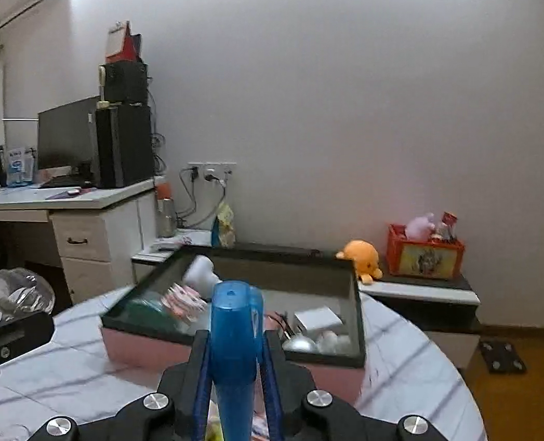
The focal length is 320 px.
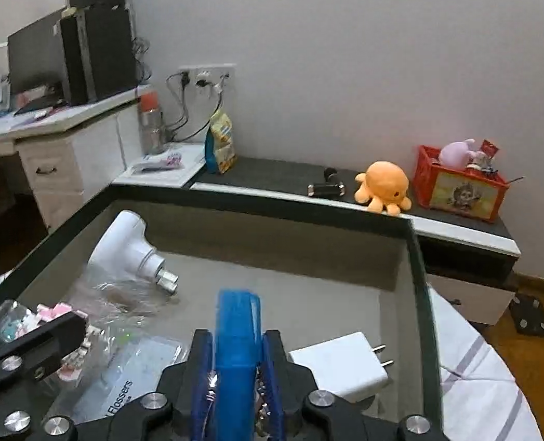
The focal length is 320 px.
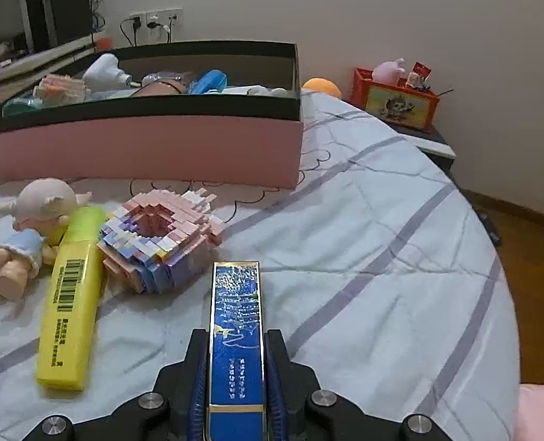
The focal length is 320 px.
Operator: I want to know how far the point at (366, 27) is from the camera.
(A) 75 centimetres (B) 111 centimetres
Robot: (B)
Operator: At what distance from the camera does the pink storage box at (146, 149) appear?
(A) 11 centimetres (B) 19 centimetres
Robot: (B)
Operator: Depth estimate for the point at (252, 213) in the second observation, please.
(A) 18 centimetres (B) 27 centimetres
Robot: (B)
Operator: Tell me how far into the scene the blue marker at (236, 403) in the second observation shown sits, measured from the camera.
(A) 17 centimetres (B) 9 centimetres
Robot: (B)
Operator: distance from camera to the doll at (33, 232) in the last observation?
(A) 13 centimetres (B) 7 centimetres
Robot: (A)
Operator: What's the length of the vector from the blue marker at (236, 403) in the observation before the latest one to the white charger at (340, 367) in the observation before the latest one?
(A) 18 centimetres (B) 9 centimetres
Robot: (B)
